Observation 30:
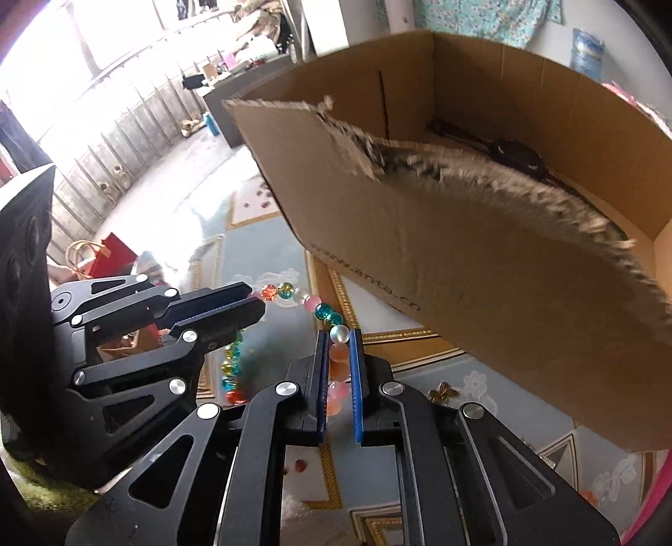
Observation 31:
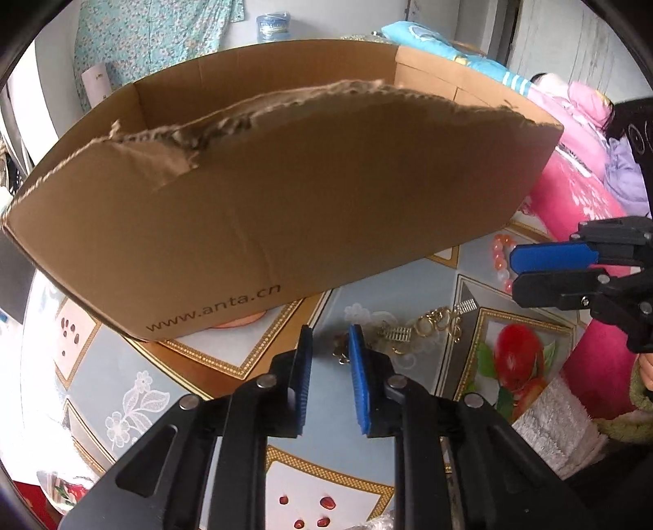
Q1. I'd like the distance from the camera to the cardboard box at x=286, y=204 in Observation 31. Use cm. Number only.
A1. 8.1

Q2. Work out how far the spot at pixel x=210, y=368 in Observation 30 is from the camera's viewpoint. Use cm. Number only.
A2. 14.7

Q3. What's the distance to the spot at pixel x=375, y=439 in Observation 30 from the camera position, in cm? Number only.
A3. 6.4

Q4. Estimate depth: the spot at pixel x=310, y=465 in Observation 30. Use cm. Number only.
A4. 10.5

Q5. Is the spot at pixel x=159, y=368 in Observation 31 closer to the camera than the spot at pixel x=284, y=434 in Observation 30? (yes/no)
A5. No.

